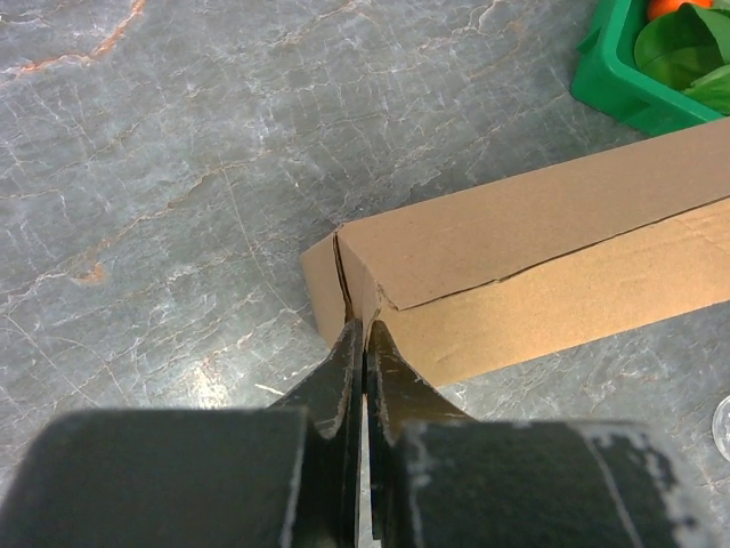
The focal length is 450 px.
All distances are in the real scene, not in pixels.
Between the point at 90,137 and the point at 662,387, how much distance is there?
1.616ft

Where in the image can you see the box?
(536,263)

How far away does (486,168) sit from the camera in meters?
0.37

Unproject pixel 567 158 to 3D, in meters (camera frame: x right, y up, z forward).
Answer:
(0.168, 0.100, 0.383)

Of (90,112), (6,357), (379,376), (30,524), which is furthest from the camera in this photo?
(90,112)

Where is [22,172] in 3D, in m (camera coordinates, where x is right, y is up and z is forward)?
(-0.236, 0.069, 0.298)

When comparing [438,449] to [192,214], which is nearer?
[438,449]

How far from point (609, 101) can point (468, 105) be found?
119mm

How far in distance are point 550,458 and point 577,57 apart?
44.8 centimetres

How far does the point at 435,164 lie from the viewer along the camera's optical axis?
0.36m

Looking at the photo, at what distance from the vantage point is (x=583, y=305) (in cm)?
17.3

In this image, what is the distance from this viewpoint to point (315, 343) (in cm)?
32.8

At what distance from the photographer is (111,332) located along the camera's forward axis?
30.2 cm

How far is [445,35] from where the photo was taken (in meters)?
0.37

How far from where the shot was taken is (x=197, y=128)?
0.32m

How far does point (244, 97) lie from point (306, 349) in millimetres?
192

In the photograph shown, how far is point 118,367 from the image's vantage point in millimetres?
301
